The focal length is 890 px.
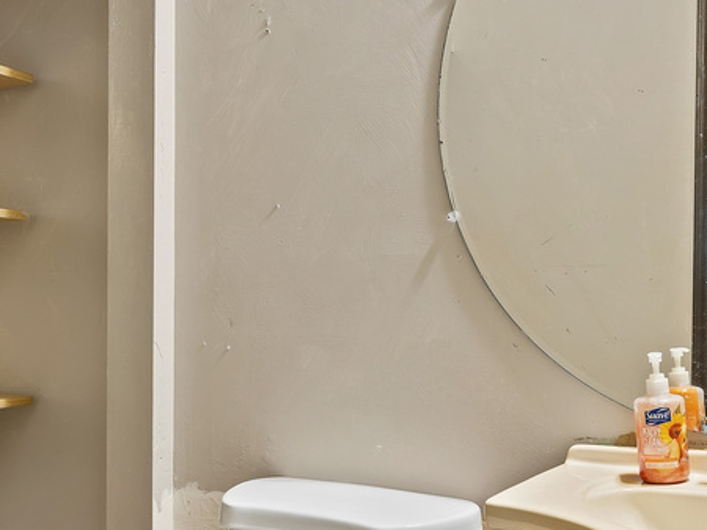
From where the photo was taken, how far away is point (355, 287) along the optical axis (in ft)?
4.98

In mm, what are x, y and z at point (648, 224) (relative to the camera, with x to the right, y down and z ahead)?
(421, -58, 1239)

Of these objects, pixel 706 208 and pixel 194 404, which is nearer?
pixel 706 208

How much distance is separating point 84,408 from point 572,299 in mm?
1065

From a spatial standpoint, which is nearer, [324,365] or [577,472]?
[577,472]

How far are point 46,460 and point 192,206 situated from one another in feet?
2.11

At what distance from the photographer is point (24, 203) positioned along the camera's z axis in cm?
198

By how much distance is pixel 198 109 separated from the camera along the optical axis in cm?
172

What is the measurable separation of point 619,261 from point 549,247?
4.4 inches

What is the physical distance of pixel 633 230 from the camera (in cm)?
125

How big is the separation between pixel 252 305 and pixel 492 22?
65cm

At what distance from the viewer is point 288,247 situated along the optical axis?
5.25 ft

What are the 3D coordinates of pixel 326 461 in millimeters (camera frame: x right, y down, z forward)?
(-44, 341, 1546)

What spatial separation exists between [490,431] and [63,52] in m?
1.20

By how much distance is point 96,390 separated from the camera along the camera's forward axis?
185 centimetres

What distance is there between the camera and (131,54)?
1752 millimetres

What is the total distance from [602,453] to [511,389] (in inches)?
7.1

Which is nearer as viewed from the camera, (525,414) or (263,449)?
(525,414)

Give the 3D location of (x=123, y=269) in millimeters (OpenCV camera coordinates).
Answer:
(-427, 11, 1739)

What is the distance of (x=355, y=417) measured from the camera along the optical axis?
1.51m

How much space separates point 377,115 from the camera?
1.51m
